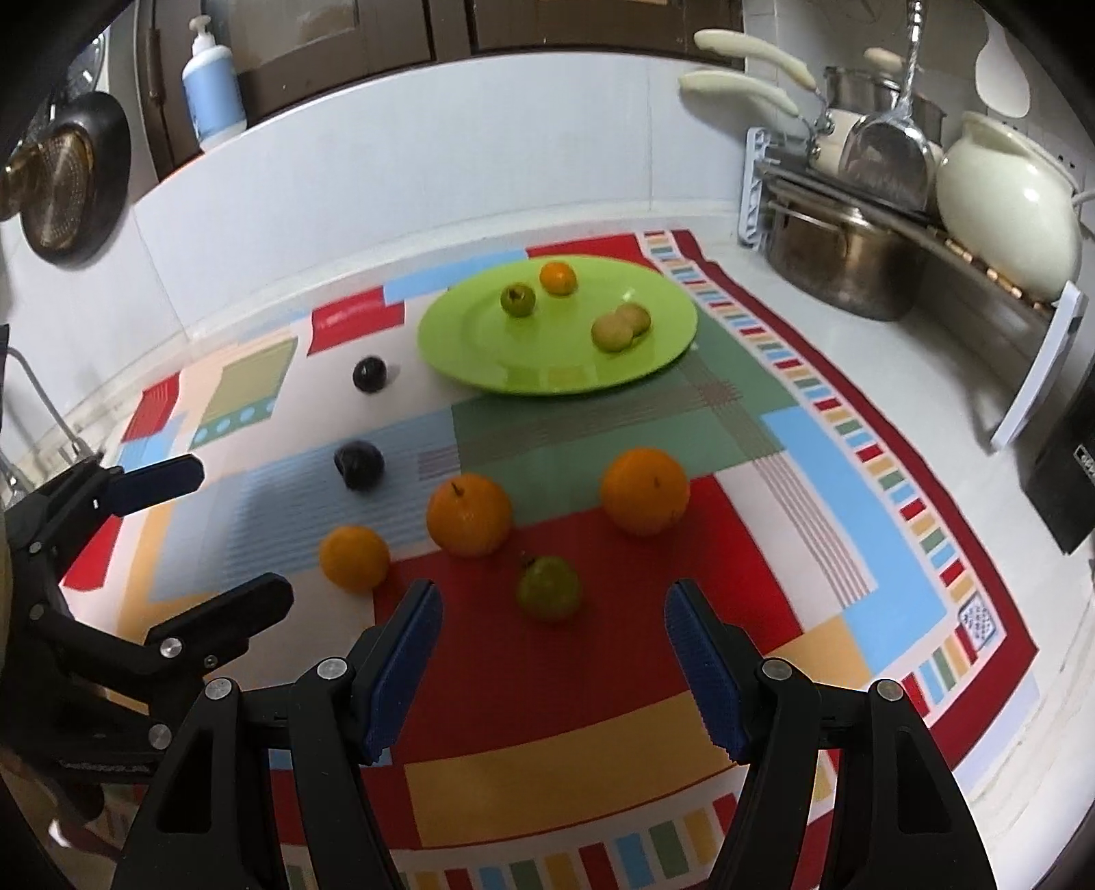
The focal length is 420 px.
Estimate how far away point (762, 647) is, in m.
0.156
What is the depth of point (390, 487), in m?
0.233
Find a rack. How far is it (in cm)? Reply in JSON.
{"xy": [752, 188], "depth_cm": 37.9}
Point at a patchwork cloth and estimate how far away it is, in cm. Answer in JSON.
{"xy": [808, 411], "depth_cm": 24.7}
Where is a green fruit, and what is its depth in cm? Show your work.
Location: (549, 587)
Opposite edges: (516, 589), (583, 589)
Span in the image = 583 - 516 = 67 px
Actual span ≈ 2.7 cm
Distance from the camera = focal length · actual span / span in the image = 420 · 2.7 / 67 = 16.9 cm
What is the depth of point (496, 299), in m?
0.355
